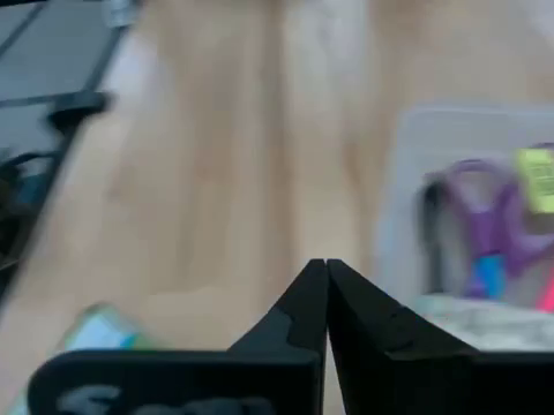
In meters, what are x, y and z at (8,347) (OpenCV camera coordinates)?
(-0.155, 0.081, 0.218)

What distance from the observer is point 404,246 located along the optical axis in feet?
0.720

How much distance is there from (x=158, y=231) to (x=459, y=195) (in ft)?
0.640

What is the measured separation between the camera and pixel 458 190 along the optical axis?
0.228 metres

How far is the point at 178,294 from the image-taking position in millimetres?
223

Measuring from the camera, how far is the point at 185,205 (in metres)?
0.264

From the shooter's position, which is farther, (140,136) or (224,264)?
(140,136)

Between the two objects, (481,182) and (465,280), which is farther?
(481,182)

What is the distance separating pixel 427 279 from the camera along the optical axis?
0.203 metres

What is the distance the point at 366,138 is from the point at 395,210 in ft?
0.226

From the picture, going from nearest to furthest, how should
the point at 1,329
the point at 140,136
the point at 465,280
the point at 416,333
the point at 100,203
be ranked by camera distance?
1. the point at 416,333
2. the point at 465,280
3. the point at 1,329
4. the point at 100,203
5. the point at 140,136

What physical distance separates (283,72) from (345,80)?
6.0cm

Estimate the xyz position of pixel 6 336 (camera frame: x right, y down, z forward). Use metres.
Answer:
(-0.159, 0.076, 0.222)

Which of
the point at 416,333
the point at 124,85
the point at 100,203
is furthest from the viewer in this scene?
the point at 124,85

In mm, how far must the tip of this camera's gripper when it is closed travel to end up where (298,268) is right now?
115

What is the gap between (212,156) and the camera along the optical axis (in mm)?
290

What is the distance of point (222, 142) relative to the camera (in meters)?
0.299

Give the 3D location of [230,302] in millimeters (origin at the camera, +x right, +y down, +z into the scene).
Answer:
(-27, 55, 215)

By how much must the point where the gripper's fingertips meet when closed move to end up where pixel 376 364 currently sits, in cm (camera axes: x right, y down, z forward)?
(0.3, 0.7, -4.7)

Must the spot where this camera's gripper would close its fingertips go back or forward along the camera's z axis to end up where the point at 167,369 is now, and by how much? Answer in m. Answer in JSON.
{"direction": "back", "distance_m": 0.073}

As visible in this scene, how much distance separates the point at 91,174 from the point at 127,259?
0.311 ft

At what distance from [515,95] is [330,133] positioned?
0.488 ft

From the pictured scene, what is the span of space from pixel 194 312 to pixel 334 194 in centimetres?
11.7

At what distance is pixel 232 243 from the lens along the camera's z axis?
23.9 cm

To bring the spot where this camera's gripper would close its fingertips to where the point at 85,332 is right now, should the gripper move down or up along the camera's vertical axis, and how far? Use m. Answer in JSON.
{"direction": "down", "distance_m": 0.042}

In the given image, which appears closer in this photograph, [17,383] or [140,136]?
[17,383]

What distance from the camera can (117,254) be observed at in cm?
24.7
